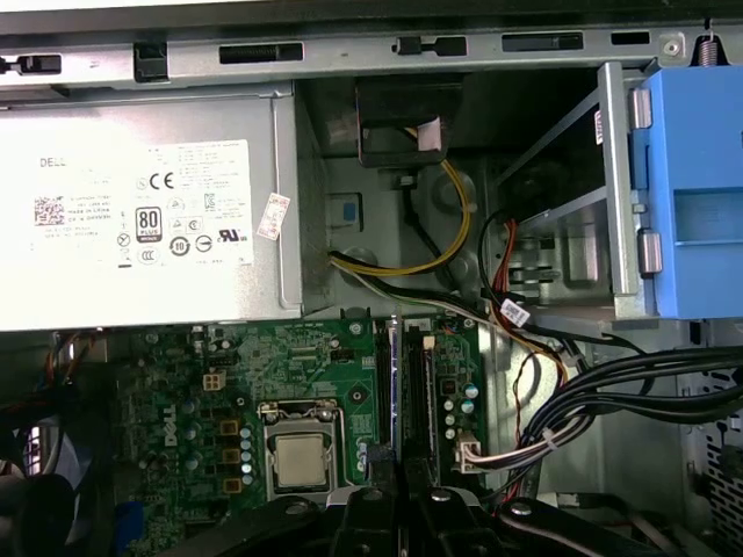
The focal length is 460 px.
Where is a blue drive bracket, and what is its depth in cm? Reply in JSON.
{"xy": [697, 199], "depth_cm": 14.8}
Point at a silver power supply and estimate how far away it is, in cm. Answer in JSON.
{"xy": [139, 208], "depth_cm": 15.6}
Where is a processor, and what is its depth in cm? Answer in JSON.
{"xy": [301, 460], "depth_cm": 28.8}
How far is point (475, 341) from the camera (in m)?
0.30
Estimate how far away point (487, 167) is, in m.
0.30
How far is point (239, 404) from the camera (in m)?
0.29
